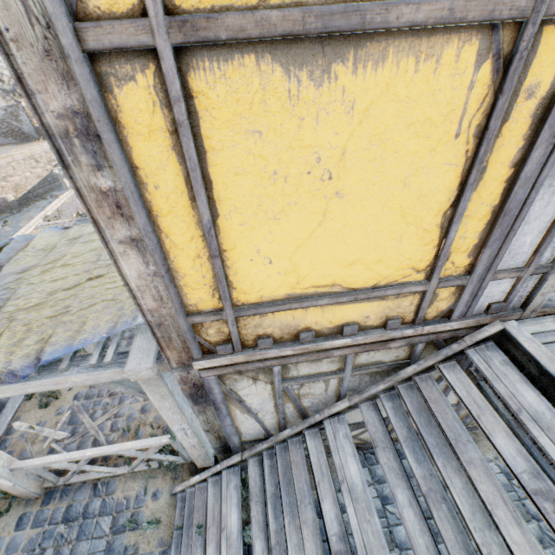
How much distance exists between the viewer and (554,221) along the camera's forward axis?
2.20 metres

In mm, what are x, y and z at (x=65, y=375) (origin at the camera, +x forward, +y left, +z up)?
(2711, 2071, -962)

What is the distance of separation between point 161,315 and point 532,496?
10.3ft

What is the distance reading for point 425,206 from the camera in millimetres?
1970

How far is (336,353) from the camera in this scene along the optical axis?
2.80m

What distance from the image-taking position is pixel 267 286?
7.30 ft

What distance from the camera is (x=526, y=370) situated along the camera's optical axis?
2.61 m

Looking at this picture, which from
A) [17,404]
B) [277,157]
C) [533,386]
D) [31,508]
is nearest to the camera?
[277,157]

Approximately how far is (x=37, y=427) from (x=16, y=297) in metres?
3.45

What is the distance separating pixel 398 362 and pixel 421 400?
424 millimetres

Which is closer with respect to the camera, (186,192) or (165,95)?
(165,95)

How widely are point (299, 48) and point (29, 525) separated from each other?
6795mm

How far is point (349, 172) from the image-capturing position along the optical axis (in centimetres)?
174

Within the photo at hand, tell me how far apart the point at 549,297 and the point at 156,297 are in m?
3.92

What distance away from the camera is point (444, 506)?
7.75 feet

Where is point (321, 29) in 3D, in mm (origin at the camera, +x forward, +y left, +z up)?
(1271, -201, 1134)

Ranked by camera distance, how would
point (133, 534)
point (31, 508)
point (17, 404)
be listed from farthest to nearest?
point (17, 404) → point (31, 508) → point (133, 534)

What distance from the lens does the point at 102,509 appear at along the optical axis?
428cm

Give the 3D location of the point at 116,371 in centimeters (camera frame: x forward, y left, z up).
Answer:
(278, 161, -94)

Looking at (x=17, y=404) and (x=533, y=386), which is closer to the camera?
(x=533, y=386)

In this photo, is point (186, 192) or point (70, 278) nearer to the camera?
point (186, 192)

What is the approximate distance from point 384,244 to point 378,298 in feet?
1.91

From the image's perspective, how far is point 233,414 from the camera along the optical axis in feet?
11.1
